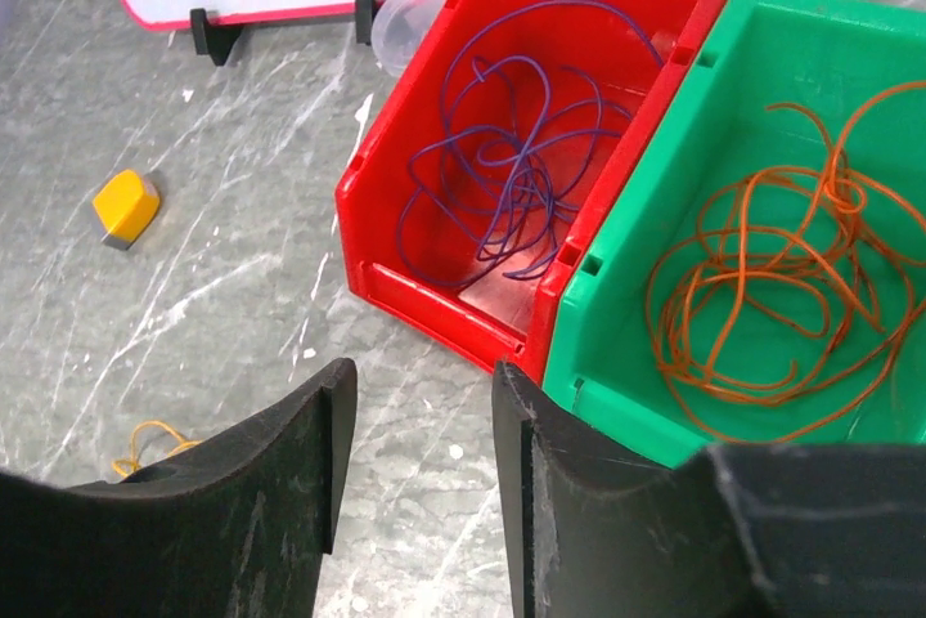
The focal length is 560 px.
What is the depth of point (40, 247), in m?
0.478
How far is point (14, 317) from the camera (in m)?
0.469
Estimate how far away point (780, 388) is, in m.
0.236
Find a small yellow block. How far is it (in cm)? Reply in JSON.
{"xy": [126, 200], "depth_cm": 41.4}
